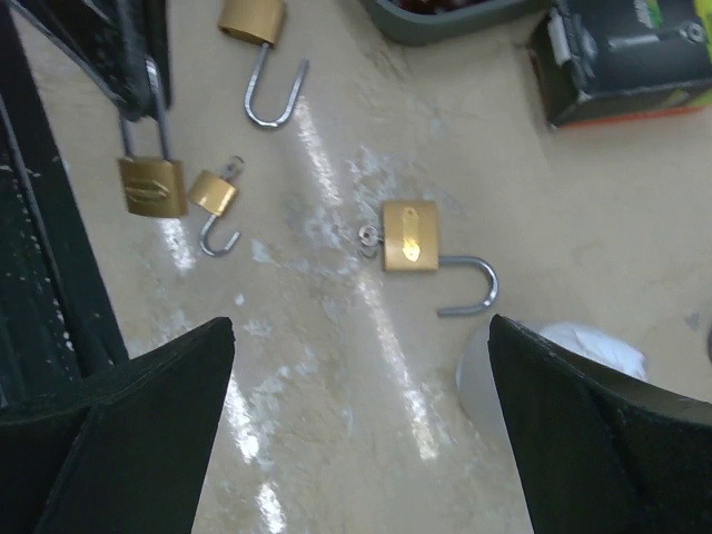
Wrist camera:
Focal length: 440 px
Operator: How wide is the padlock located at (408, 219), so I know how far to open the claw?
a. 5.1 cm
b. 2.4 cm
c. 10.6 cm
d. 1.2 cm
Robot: a
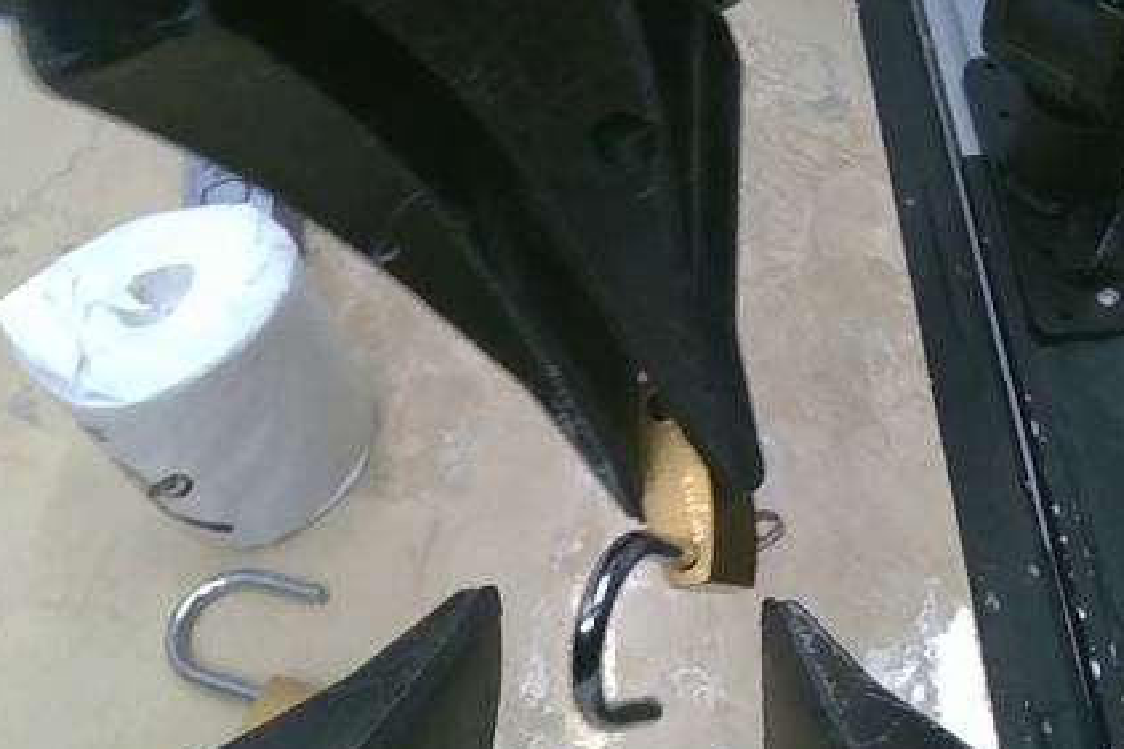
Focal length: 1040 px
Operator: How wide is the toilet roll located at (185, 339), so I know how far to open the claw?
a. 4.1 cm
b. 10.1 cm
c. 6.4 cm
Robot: b
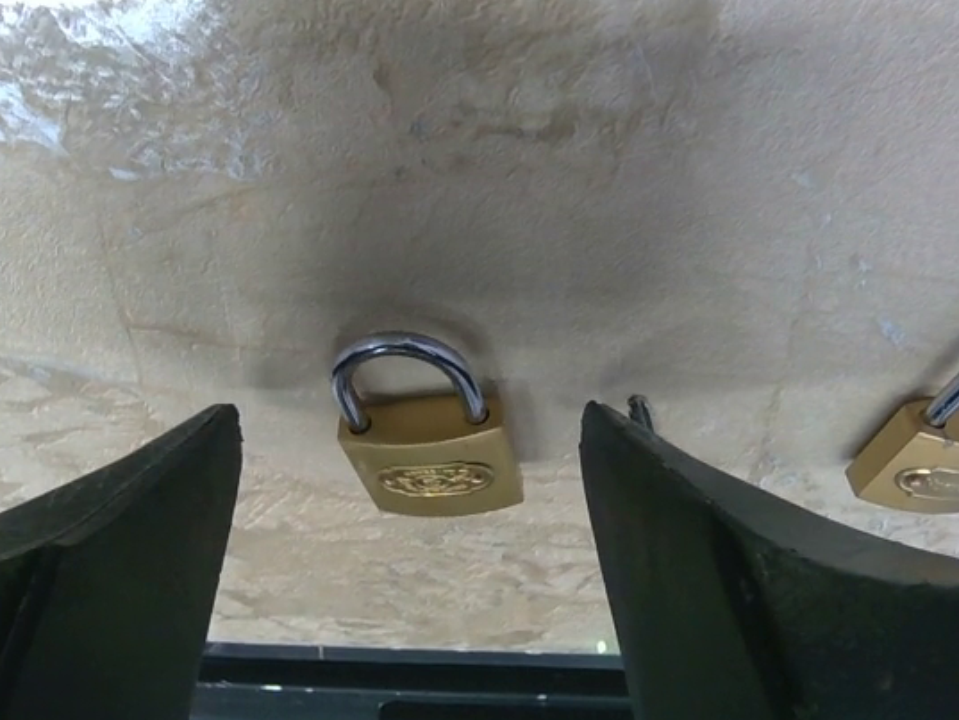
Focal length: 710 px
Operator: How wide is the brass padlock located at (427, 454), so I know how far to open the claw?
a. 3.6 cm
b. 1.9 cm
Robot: a
